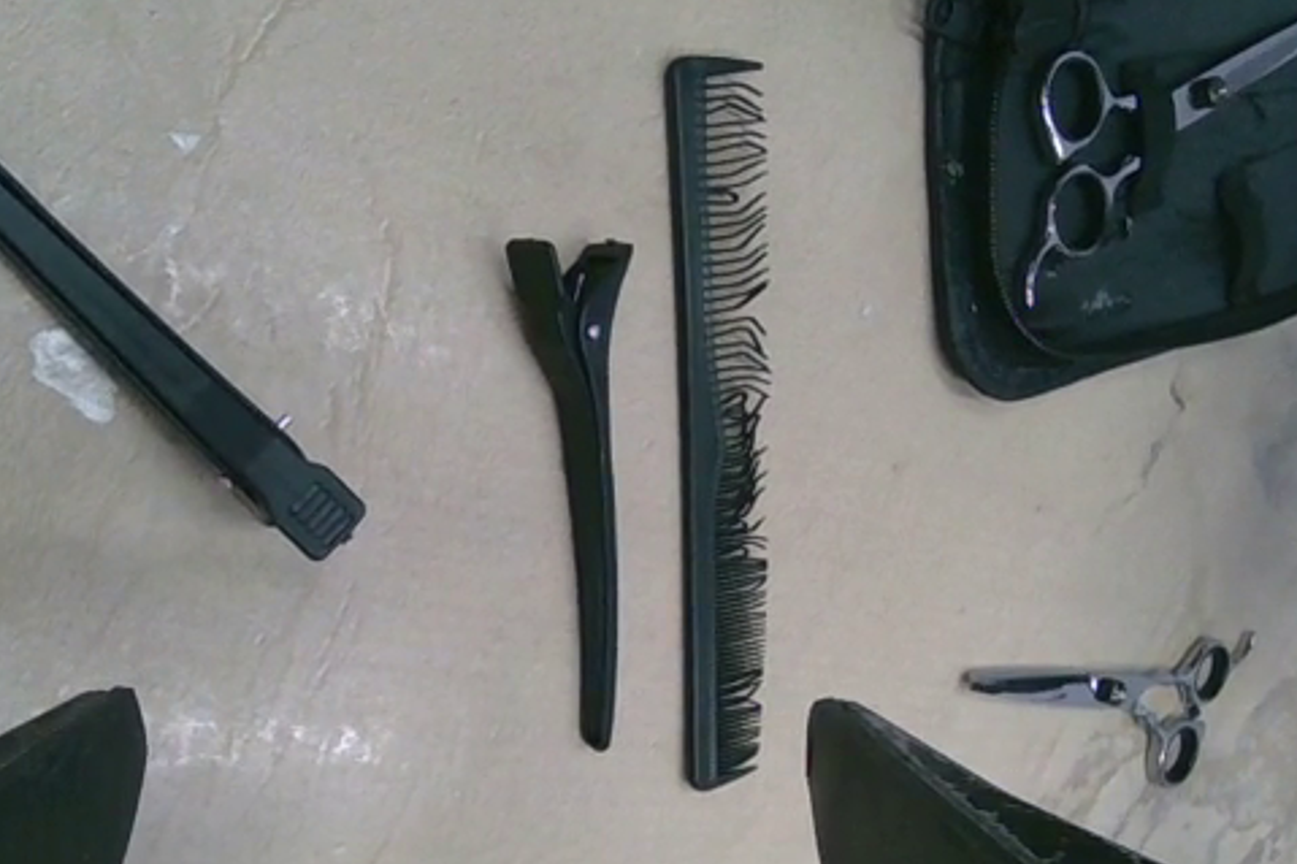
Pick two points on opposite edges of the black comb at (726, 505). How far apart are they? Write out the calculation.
Real size ≈ 17.0 cm
Endpoints: (714, 57), (734, 777)
Size in the image = √((734 - 714)² + (777 - 57)²) = 720 px
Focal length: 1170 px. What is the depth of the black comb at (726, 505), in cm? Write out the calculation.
Distance from the camera = focal length · real size / size in the image = 1170 · 17.0 / 720 = 27.6 cm
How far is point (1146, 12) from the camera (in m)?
0.320
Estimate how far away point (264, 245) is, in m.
0.208
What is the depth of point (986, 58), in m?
0.289
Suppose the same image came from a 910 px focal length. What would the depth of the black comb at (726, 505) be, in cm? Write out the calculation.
Distance from the camera = focal length · real size / size in the image = 910 · 17.0 / 720 = 21.5 cm
